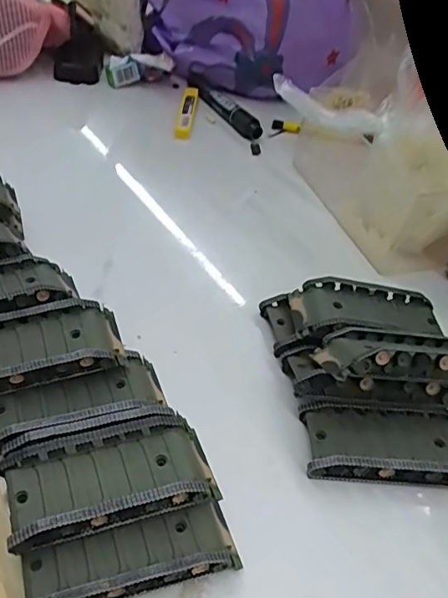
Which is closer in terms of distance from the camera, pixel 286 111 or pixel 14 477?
pixel 14 477

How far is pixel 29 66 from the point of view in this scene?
1.981 ft

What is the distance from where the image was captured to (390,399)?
0.306 m

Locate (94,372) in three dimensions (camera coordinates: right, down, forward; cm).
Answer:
(-7.3, 4.2, 28.9)

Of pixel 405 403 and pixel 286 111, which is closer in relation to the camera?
pixel 405 403

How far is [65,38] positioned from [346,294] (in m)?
0.472

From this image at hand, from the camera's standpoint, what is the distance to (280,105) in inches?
25.39

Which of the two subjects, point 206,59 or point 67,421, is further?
point 206,59

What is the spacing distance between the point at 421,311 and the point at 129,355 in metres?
0.199

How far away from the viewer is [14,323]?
0.959ft

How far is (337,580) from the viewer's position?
244 millimetres

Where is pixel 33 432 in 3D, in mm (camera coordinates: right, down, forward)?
(-96, 68, 255)

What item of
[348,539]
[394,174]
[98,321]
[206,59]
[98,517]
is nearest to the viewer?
[98,517]

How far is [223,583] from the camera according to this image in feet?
0.765

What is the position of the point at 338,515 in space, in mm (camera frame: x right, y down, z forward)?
(59, 112, 269)

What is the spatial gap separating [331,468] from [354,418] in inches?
1.46

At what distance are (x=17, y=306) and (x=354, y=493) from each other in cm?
21.4

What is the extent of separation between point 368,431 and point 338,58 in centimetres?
48.5

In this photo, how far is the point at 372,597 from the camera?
0.788ft

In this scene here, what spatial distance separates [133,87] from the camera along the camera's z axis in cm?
63.2

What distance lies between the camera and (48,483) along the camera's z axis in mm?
232

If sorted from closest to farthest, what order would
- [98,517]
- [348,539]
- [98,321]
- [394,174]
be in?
[98,517] < [348,539] < [98,321] < [394,174]

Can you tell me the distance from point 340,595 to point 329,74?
1.869 ft
